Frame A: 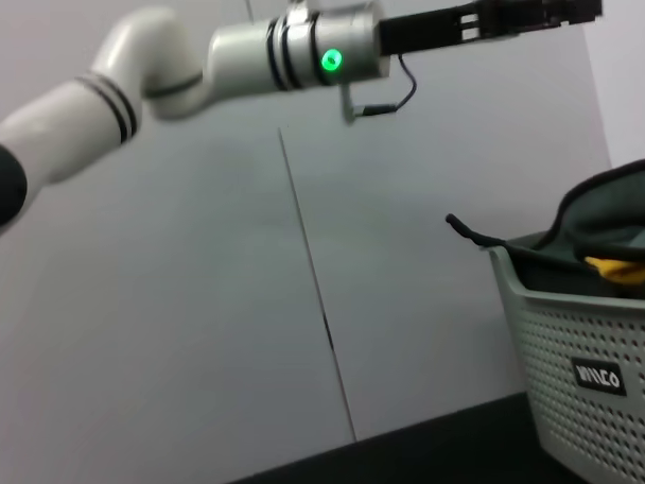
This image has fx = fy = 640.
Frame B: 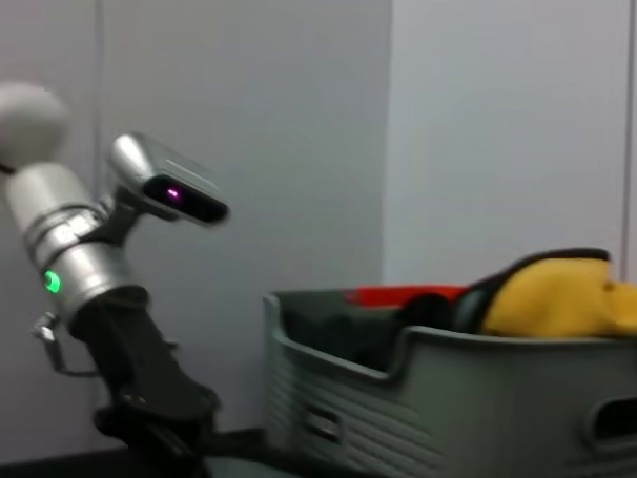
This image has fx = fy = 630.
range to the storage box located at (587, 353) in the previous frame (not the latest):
17.1 inches
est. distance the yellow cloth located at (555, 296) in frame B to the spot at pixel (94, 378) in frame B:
21.4 inches
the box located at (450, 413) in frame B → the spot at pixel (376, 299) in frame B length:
14.2 inches
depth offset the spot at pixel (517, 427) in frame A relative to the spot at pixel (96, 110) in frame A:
10.1 inches
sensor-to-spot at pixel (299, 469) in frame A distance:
26.8 inches
